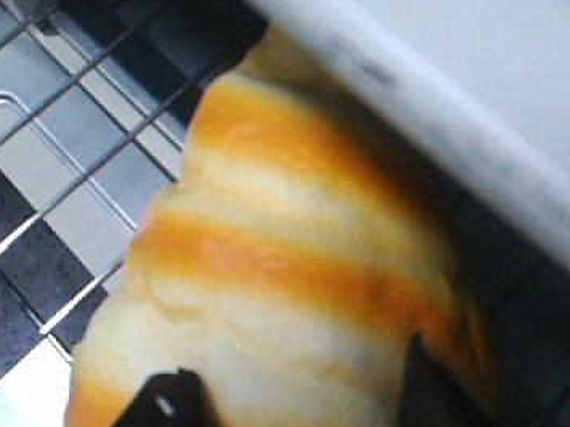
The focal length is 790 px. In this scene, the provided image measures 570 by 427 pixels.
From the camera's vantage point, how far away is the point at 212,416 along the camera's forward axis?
0.114 m

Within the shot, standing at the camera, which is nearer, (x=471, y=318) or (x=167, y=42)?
(x=471, y=318)

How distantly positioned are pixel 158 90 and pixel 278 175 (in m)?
0.129

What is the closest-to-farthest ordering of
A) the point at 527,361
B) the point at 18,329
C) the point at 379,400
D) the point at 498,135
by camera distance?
the point at 498,135, the point at 379,400, the point at 527,361, the point at 18,329

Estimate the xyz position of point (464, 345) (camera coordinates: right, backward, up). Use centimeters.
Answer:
(3.0, -13.0, -2.2)

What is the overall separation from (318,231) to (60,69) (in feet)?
0.506

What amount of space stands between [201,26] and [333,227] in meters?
0.159

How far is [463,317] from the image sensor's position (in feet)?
0.433

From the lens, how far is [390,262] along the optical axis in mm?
127

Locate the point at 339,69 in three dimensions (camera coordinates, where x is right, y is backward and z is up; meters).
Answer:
(0.004, -0.059, 0.011)

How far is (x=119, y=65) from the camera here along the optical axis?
0.251m

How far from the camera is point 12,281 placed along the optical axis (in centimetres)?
26.3

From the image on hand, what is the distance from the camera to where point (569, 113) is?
0.052 metres

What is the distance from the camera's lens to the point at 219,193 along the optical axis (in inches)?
5.14

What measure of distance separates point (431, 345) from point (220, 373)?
33 millimetres

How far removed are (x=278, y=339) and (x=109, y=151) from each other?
0.446 ft

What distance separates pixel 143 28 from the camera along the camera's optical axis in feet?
0.857

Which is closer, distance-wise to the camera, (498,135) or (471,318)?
(498,135)

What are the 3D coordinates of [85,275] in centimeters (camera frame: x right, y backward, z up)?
(-6.6, -26.4, -2.1)

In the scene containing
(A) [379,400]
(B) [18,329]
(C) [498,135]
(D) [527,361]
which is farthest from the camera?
(B) [18,329]

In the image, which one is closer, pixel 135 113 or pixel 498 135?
pixel 498 135

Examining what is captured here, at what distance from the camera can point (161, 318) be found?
123 mm
